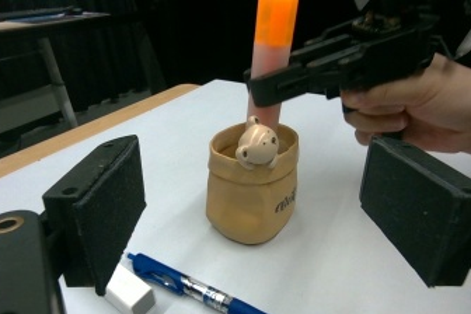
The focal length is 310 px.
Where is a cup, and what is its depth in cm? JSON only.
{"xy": [253, 201], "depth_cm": 23.1}
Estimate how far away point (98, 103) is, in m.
2.369
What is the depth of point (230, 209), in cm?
24.1
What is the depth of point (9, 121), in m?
1.538
